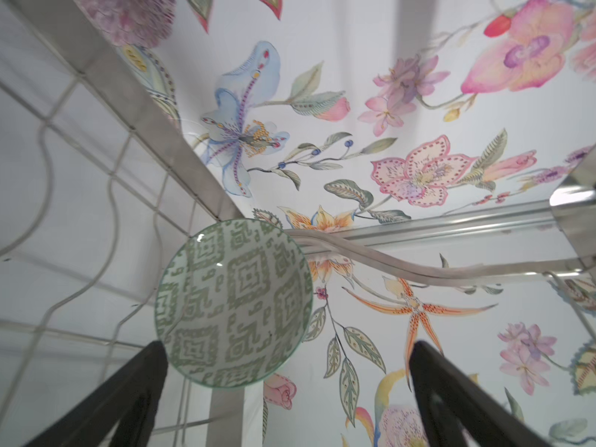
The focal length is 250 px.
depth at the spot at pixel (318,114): 31.4 centimetres
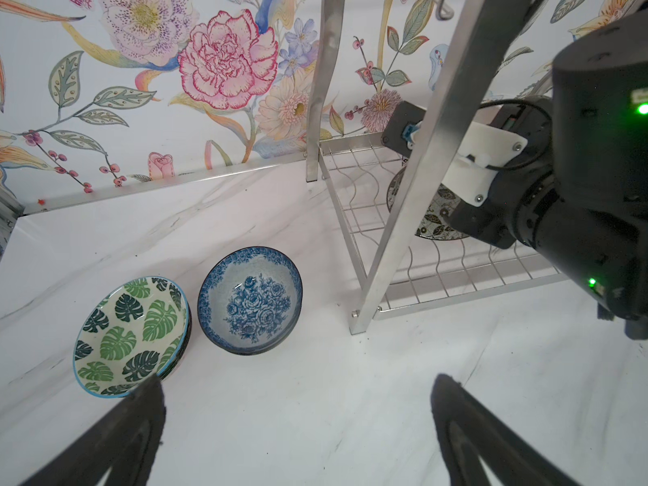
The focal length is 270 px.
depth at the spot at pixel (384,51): 47.8 centimetres
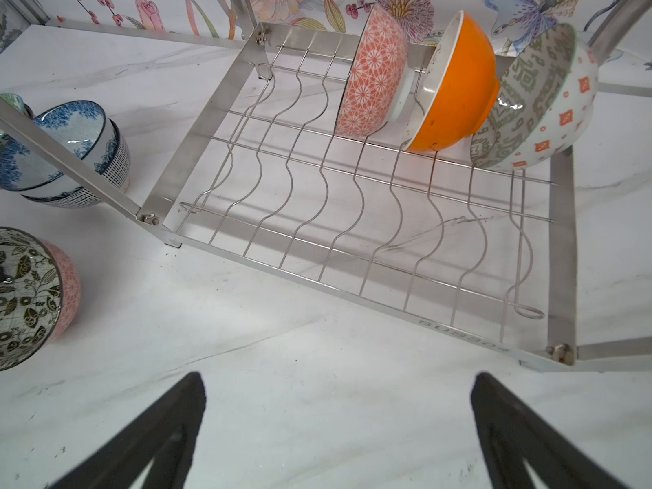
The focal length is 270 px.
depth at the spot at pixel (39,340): 26.2 centimetres
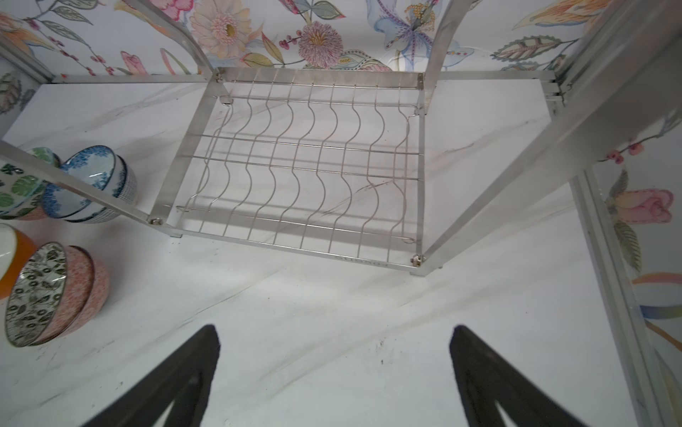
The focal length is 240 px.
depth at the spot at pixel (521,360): 28.0 centimetres
